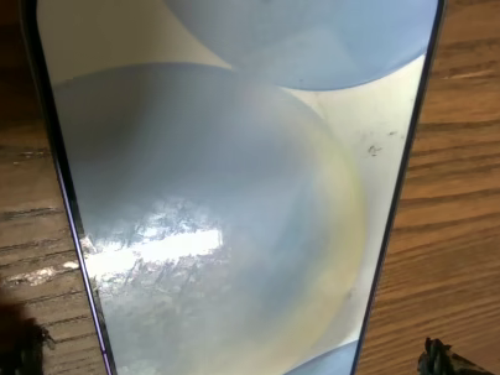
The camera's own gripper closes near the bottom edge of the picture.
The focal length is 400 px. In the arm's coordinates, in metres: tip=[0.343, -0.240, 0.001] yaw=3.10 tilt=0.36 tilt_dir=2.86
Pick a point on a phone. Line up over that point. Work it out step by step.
Phone: at (233, 105)
Where the gripper would land: (212, 327)
Gap right in the picture ≈ 0.005 m
Gap up in the picture ≈ 0.057 m
Picture right, in the arm's axes = (cos(yaw), sin(yaw)) = (cos(3.10), sin(3.10)) = (-0.999, 0.042)
Picture up, in the arm's axes = (-sin(yaw), cos(yaw)) = (-0.042, -0.999)
Move = gap right × picture right + gap up × picture up = 0.005 × (-0.999, 0.042) + 0.057 × (-0.042, -0.999) = (-0.007, -0.057) m
New position = tip + move = (0.343, -0.240) + (-0.007, -0.057) = (0.336, -0.297) m
Distance to move = √((-0.007)² + (-0.057)²) = 0.057 m
Lined up already (within 0.02 m)? 0.057 ≥ 0.02, so no
